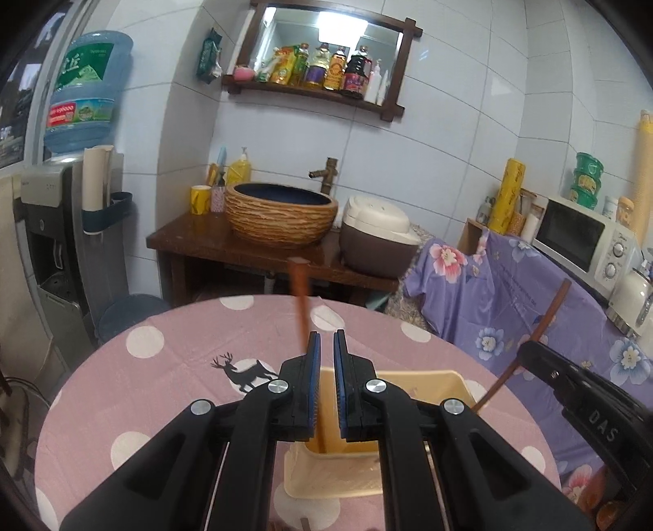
How far is the brown chopstick near column 302, row 302 from where the picture was taken, in cm? A rough figure will do. Digits only.
16
How far is the cream plastic utensil holder near column 434, row 389 from where the picture was taken, in cm? A rough figure will do. Digits only.
19
How far is the sink cabinet near column 261, row 253 from where the picture was taken, in cm? A rough figure will do. Digits only.
69
How far is the point at column 520, row 137 from where the picture was taken, in cm? A rough figure will do. Digits only.
90
How far is the point at column 186, row 83 from where the picture was taken, in cm? A rough figure will do. Digits only.
54
How far is the point at column 404, row 280 from where the picture was taken, in cm? A rough figure will do. Digits only.
75
